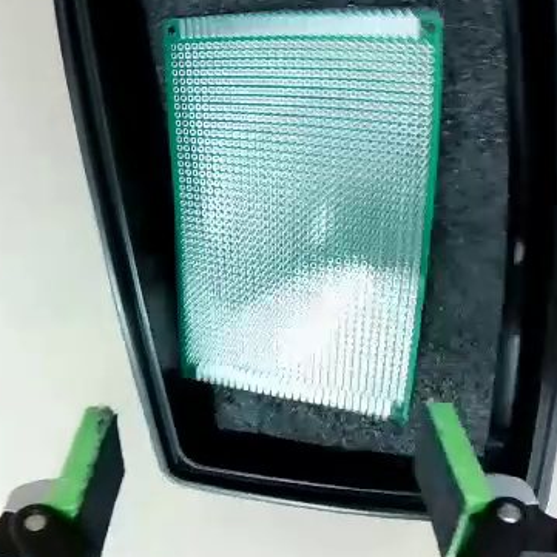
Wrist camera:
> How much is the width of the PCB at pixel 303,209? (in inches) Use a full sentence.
To fit around the PCB at pixel 303,209, the fingers should spread 3.1 inches.
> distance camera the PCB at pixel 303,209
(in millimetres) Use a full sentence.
The camera is separated from the PCB at pixel 303,209 by 161 millimetres.
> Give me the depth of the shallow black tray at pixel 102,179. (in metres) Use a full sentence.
In camera coordinates, the shallow black tray at pixel 102,179 has a depth of 0.162 metres.
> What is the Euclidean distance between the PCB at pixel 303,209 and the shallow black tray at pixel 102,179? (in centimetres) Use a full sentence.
distance from the PCB at pixel 303,209 to the shallow black tray at pixel 102,179 is roughly 6.1 centimetres
